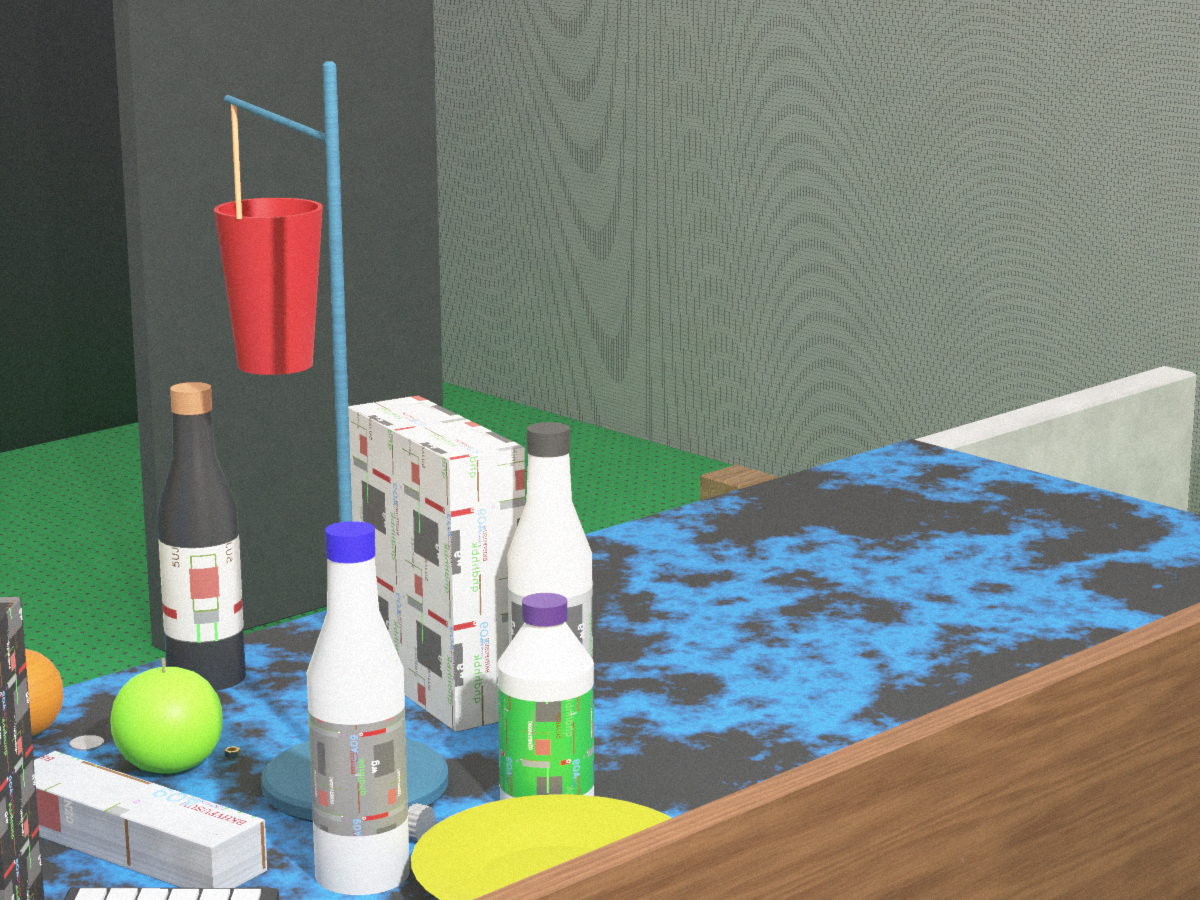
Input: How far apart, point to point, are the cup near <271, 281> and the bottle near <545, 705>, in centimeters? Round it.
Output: 35 cm.
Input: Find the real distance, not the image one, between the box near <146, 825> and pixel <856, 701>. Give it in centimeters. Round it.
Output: 56 cm.
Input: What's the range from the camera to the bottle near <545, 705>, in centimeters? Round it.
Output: 159 cm.
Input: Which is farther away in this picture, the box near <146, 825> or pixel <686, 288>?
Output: Pixel <686, 288>.
